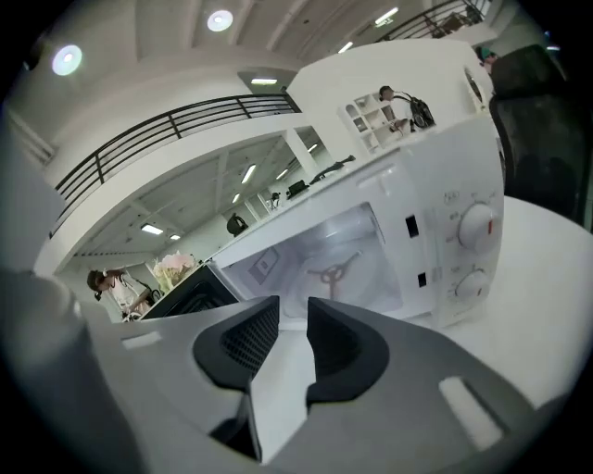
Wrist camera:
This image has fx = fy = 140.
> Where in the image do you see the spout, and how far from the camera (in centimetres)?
This photo doesn't show any spout.
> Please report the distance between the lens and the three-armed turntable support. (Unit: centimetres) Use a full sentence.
The photo places the three-armed turntable support at a depth of 34.0 centimeters.
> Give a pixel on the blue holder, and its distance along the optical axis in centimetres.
The camera can't see the blue holder from here.
